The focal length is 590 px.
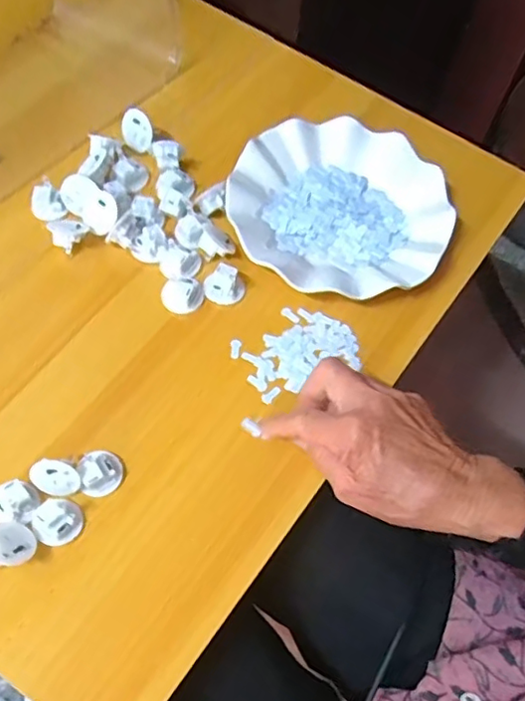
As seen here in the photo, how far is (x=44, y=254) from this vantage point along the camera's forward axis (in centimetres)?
49.5

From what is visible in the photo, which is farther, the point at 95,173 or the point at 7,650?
the point at 95,173

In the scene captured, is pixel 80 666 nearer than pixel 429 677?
Yes

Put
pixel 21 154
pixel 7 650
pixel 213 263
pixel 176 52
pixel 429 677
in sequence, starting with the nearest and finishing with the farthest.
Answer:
pixel 7 650 → pixel 429 677 → pixel 213 263 → pixel 21 154 → pixel 176 52

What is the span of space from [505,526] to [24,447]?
31.9cm

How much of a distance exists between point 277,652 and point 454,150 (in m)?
0.50

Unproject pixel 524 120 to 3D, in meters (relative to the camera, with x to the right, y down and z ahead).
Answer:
(0.417, -0.349, 1.059)

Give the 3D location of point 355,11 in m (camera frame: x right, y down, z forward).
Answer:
(0.186, -0.670, 1.394)

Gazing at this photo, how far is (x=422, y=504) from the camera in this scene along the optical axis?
0.34 metres

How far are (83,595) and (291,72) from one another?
1.776 ft

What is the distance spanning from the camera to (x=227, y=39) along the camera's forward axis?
0.65 m

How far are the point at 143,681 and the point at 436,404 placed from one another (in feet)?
2.72

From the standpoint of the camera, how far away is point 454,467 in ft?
1.17

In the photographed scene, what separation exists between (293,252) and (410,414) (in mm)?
199

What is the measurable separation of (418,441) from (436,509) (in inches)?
1.66

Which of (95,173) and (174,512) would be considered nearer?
(174,512)

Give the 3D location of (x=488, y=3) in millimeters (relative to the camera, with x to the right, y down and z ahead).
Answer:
(406, -605, 1243)

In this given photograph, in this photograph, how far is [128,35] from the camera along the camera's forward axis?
62.2 centimetres

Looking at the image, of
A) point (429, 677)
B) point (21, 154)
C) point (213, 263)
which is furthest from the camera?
point (21, 154)

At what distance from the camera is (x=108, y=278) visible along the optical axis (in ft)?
1.62

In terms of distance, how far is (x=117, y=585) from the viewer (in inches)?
14.34

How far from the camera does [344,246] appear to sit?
525mm

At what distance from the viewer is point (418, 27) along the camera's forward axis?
4.479 ft
